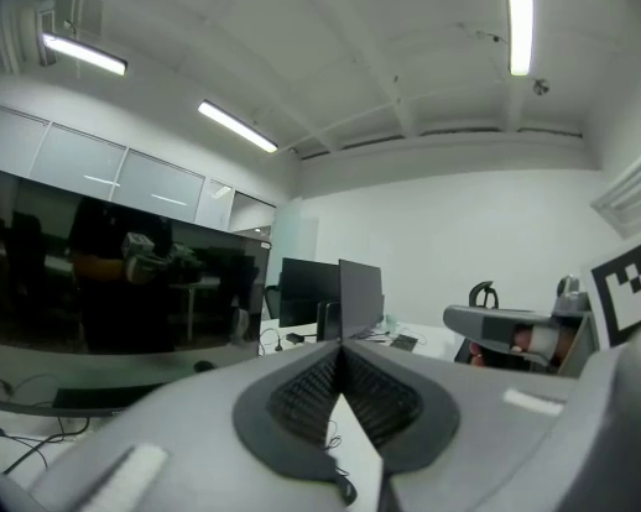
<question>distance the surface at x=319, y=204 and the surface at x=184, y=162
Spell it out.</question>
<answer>two hundred eighteen centimetres</answer>
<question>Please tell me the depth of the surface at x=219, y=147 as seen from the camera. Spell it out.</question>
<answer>two hundred forty-eight centimetres</answer>
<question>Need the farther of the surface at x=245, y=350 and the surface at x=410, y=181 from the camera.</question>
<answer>the surface at x=410, y=181</answer>
